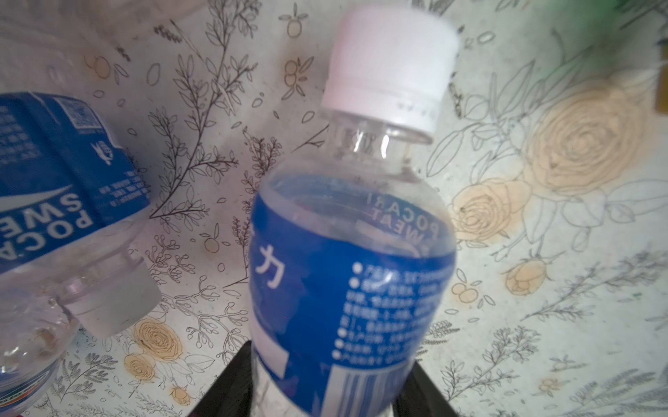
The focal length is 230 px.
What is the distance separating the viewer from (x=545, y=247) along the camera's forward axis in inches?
4.15

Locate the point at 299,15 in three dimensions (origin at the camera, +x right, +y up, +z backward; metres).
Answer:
(-0.010, 0.074, -0.091)

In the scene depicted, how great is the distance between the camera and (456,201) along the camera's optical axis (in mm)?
105

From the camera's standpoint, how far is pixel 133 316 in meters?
0.108

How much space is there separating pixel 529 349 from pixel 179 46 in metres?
0.220

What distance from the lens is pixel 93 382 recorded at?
0.671 ft

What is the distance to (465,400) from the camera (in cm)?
14.3

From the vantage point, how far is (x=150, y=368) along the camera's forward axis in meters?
0.184

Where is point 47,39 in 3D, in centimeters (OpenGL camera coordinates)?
(-12.9, 7.9, -11.0)

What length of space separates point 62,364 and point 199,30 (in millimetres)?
281

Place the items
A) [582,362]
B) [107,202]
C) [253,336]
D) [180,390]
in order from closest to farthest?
1. [253,336]
2. [107,202]
3. [582,362]
4. [180,390]

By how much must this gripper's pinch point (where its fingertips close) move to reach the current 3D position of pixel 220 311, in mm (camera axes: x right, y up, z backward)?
(-67, -5, -57)

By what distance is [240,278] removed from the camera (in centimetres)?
13.9

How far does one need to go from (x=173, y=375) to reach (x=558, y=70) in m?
0.279

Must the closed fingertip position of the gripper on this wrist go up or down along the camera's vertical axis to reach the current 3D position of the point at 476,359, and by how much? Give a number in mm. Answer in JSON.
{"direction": "down", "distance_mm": 23}

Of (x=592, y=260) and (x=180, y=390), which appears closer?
(x=592, y=260)

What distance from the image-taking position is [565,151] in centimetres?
9.2

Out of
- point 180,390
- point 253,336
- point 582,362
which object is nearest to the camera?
point 253,336

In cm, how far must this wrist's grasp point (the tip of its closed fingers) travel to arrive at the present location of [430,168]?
8.6

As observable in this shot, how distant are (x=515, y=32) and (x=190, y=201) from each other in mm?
156

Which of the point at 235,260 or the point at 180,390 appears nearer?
the point at 235,260

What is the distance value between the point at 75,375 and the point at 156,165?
221 millimetres

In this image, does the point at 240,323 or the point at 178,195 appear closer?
the point at 178,195

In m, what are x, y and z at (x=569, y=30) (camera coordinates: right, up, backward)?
(0.084, 0.060, -0.080)

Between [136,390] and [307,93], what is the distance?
0.259m

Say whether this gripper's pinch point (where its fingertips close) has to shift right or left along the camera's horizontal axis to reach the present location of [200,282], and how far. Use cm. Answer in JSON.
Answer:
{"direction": "left", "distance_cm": 7.6}

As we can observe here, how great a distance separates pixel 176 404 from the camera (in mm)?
195
